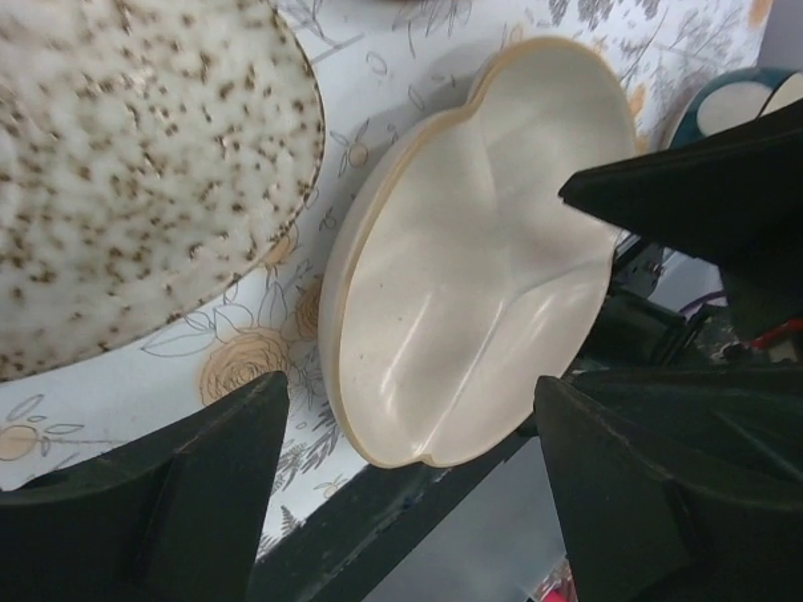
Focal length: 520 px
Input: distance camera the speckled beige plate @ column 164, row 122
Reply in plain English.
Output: It's 14.6 cm away.
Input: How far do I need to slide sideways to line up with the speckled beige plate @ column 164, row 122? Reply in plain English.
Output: Should be 7.0 cm to the left.
